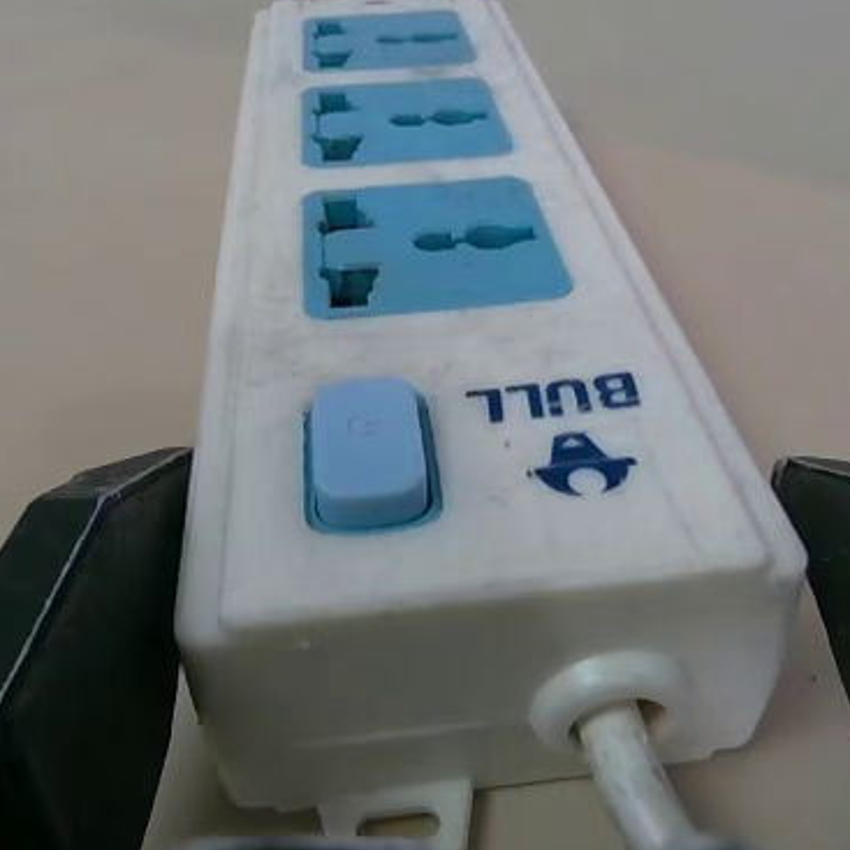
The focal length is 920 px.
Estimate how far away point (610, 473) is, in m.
0.09
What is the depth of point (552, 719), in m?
0.09
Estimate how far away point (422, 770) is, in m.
0.09
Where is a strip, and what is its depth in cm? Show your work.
Position in the image: (464, 367)
Endpoints: (204, 391), (751, 460)
Apparent span = √((751 - 204)² + (460 - 391)²) = 551 px
Physical span ≈ 5.8 cm
Depth = focal length · physical span / apparent span = 920 · 5.8 / 551 = 9.7 cm
